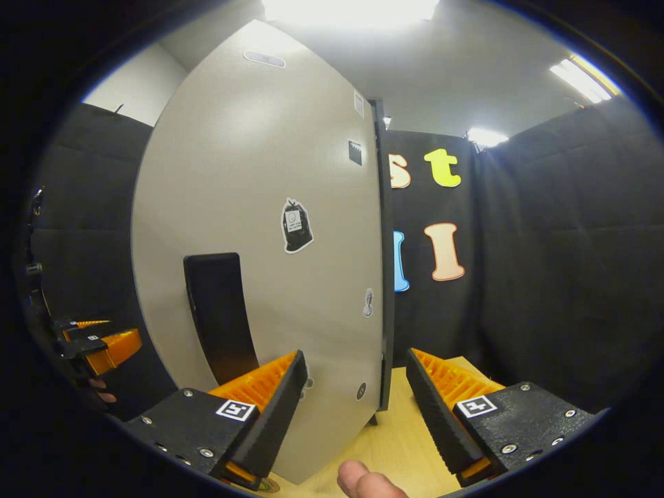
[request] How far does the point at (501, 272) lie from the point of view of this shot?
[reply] 32.6 in
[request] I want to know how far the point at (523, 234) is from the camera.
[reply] 28.4 in
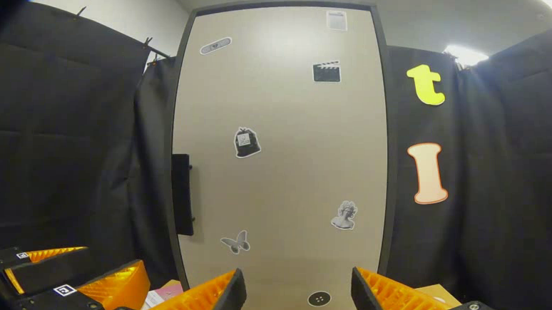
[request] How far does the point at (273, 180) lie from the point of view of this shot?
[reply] 14.1 in
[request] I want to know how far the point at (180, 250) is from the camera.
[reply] 14.2 in
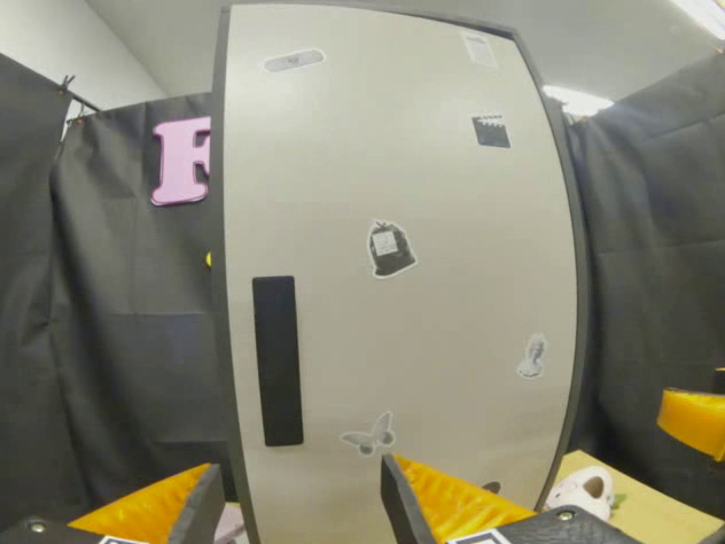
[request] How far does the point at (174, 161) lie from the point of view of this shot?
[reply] 41.8 in
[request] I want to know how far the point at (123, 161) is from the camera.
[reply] 40.3 in
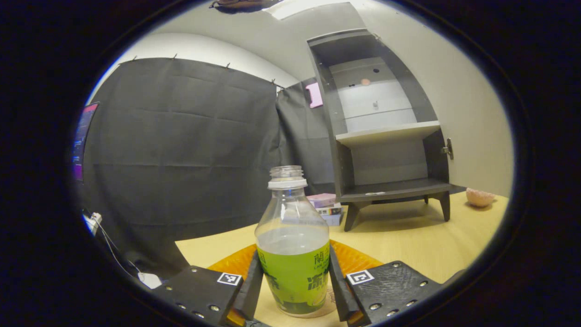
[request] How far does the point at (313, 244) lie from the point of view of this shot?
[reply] 3.6 in
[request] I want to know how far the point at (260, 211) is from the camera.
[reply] 41.4 in
